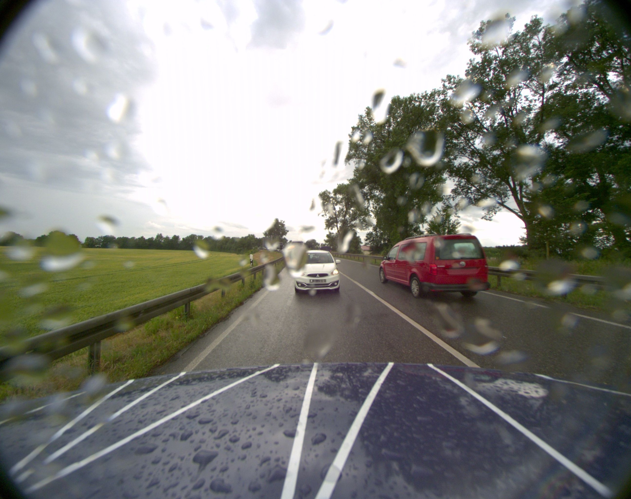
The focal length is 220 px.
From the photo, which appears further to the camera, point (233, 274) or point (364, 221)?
point (364, 221)

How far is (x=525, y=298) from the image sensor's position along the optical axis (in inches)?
166

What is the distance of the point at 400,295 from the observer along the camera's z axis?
765cm

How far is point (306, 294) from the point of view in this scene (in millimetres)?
8009

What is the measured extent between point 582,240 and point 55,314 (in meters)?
42.7

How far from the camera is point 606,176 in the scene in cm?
2489

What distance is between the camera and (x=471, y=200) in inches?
1401

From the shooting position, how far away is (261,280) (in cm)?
1136

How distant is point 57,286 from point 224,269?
1617 centimetres

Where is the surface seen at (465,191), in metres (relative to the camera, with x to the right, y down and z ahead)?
(25.84, -10.49, 38.54)

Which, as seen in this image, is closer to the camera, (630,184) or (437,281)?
(437,281)

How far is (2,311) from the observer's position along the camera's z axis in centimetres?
926

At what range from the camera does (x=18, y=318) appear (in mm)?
8520

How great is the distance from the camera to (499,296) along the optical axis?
422 centimetres

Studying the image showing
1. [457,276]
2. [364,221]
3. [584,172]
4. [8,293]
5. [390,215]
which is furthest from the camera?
[364,221]

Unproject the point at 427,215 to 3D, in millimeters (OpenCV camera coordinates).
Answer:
(27478, -9113, 54834)

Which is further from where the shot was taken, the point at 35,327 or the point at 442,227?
the point at 442,227

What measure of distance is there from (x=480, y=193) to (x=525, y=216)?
23.8 m

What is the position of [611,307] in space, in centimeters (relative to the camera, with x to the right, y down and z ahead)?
(762, 142, 573)

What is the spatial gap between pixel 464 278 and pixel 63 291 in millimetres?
21004

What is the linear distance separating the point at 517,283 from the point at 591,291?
2.86 meters

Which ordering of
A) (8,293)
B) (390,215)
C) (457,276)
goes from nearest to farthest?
(457,276) < (8,293) < (390,215)

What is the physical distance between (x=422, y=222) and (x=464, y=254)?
69380mm
